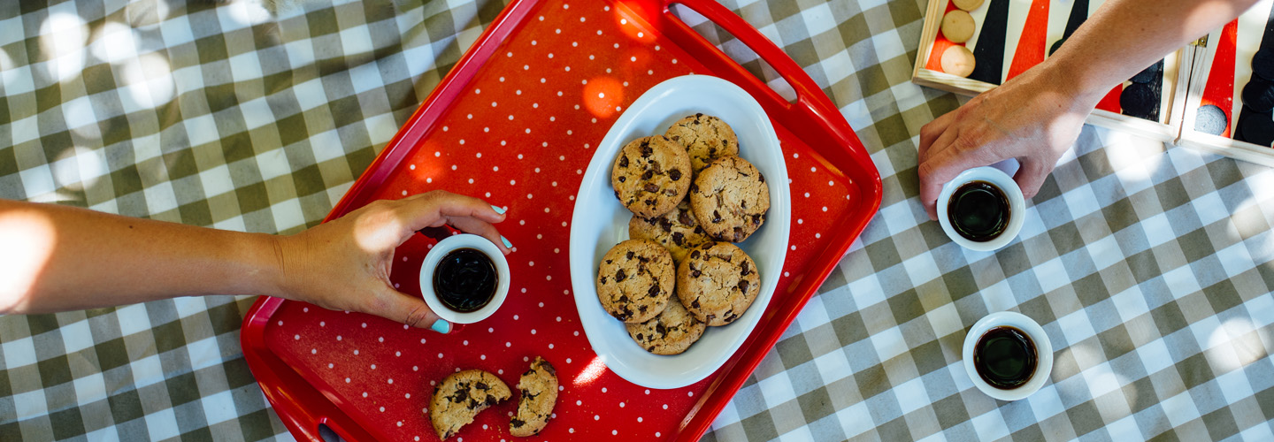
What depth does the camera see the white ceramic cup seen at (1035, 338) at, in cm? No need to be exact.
The camera is 60 cm from the white ceramic cup seen at (1035, 338).
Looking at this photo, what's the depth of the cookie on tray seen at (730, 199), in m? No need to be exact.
Depth: 0.55 m.
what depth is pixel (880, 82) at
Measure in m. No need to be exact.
Pixel (880, 82) sits about 0.65 m away.
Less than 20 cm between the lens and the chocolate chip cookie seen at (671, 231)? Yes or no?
No
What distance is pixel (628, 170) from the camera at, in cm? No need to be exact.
Estimated at 55 cm.
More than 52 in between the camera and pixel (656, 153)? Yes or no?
No
